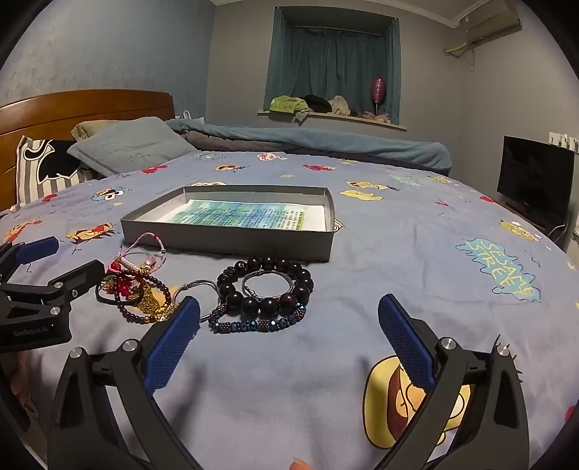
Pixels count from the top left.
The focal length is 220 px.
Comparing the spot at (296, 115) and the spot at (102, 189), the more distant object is the spot at (296, 115).
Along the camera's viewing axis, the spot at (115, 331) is 0.135 metres out.
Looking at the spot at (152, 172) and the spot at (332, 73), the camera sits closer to the spot at (152, 172).
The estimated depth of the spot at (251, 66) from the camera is 1.891 metres.
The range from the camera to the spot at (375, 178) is 0.697 metres.
